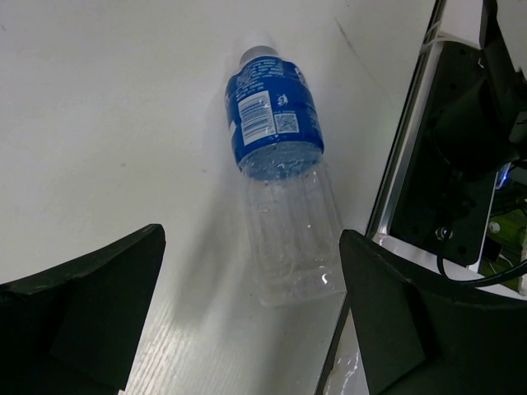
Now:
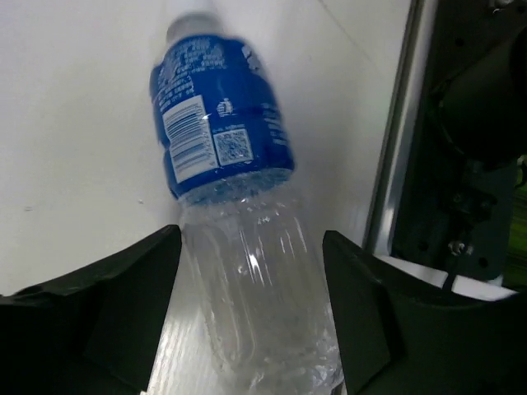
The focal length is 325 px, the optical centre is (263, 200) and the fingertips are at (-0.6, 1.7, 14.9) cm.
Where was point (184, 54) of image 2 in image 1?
[258, 66]
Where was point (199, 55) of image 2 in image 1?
[268, 67]
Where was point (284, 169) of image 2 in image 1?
[317, 146]
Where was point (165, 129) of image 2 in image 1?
[239, 112]
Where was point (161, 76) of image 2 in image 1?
[239, 80]
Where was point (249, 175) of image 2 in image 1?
[295, 143]
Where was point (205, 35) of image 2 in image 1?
[272, 57]
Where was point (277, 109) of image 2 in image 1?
[315, 110]
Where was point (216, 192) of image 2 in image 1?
[272, 153]
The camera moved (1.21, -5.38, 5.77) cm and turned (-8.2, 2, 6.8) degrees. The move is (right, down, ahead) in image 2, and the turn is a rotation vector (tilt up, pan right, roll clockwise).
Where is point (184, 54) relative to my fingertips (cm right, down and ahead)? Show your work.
Match in image 1: (258, 66)
Lens distortion: small
Without the rotation = (258, 66) rotated by (8.2, -2, -6.8) degrees = (226, 10)
Disparity in y = 10 - 54 = -44 px
Pixels from centre = 10 - 200 = -190 px
Depth = (focal length * move down - pixels from centre * move ahead) / disparity = (325 * (-5.38) - (-190) * 5.77) / (-44) = (-1748.5 - (-1096.3)) / (-44) = -652.2 / (-44) = 14.8 cm
Right of the camera = (x - centre x) * depth / focal length = (184 - 263) * 14.8 / 325 = -3.6 cm
Down from the camera = (y - centre y) * depth / focal length = (54 - 200) * 14.8 / 325 = -6.6 cm
Offset = (right, down, depth) - fingertips = (-3.6, -6.6, 14.8) - (-0.6, 1.7, 14.9) = (-3.0, -8.3, -0.1) cm
Would closing now pinch that exact spot? no
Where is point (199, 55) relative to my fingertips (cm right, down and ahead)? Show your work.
Match in image 1: (268, 67)
Lens distortion: small
Without the rotation = (268, 67) rotated by (8.2, -2, -6.8) degrees = (237, 10)
Disparity in y = 10 - 55 = -45 px
Pixels from centre = 10 - 200 = -190 px
Depth = (focal length * move down - pixels from centre * move ahead) / disparity = (325 * (-5.38) - (-190) * 5.77) / (-45) = (-1748.5 - (-1096.3)) / (-45) = -652.2 / (-45) = 14.5 cm
Right of the camera = (x - centre x) * depth / focal length = (199 - 263) * 14.5 / 325 = -2.9 cm
Down from the camera = (y - centre y) * depth / focal length = (55 - 200) * 14.5 / 325 = -6.5 cm
Offset = (right, down, depth) - fingertips = (-2.9, -6.5, 14.5) - (-0.6, 1.7, 14.9) = (-2.3, -8.2, -0.4) cm
Would closing now pinch that exact spot? no
